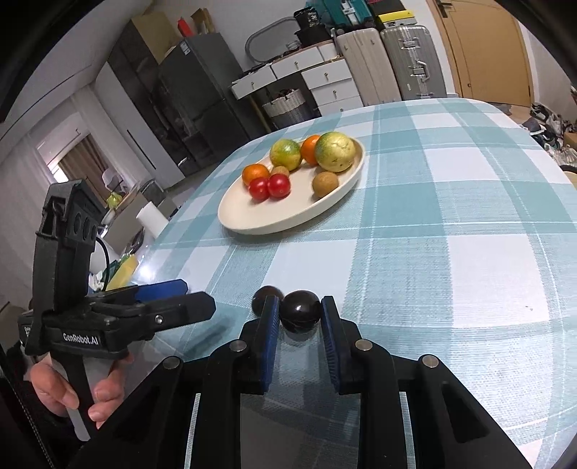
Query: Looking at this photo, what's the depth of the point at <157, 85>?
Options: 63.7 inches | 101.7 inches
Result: 63.7 inches
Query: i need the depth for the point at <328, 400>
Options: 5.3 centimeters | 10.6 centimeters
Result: 10.6 centimeters
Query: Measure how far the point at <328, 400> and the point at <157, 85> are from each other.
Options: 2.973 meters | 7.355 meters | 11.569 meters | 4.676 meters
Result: 2.973 meters
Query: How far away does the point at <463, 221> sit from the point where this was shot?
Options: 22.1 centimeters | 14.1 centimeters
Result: 14.1 centimeters
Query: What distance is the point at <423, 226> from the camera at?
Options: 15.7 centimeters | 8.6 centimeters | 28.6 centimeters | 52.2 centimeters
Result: 15.7 centimeters
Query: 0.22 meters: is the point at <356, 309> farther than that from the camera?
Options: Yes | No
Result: No
